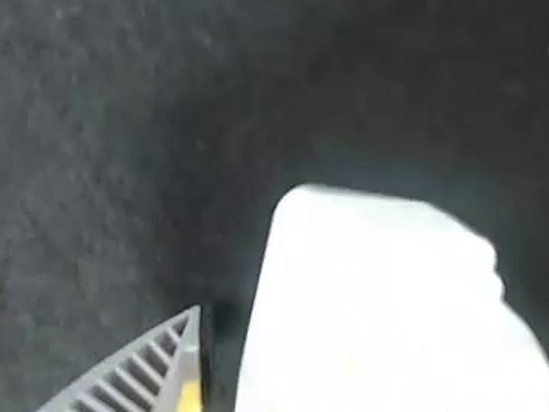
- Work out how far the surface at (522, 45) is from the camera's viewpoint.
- 10.6cm
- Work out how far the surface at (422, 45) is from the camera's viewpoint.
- 10.6cm
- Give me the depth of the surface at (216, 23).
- 10.4cm
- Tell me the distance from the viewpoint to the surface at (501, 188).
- 11.3cm
